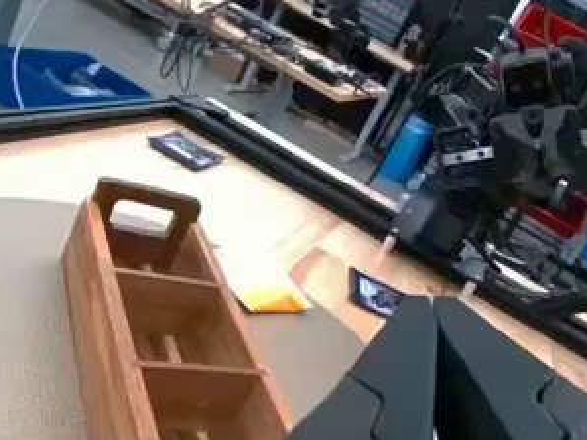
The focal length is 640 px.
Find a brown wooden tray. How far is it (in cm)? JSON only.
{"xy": [180, 391], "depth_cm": 29.8}
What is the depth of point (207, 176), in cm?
67.1
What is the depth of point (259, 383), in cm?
31.3
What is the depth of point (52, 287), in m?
0.388
